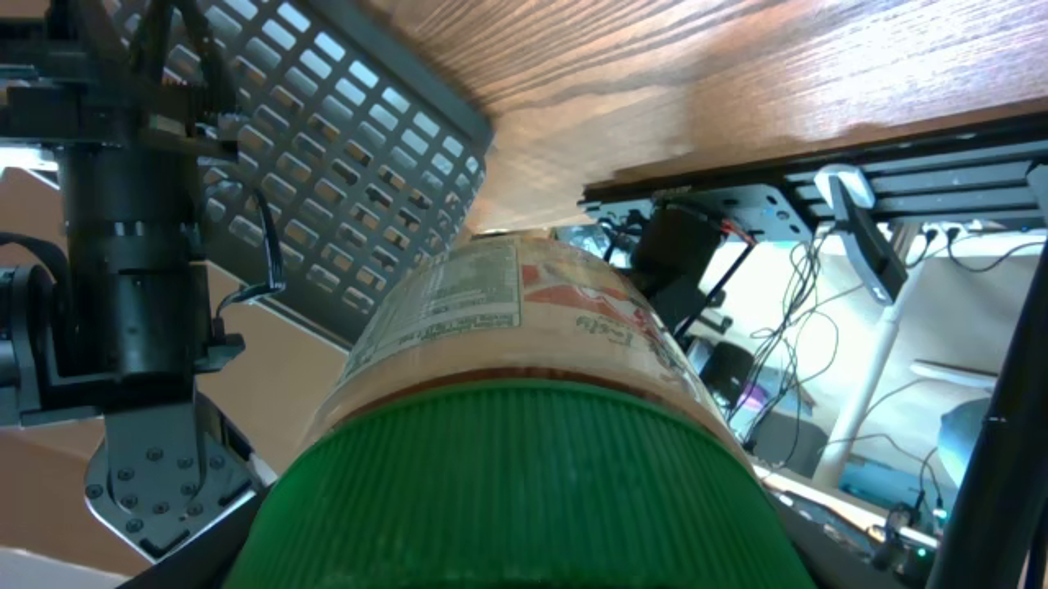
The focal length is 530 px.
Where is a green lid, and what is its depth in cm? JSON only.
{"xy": [500, 483], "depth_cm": 5.7}
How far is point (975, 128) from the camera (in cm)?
28.5
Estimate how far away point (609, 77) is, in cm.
40.3
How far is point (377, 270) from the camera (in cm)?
49.0
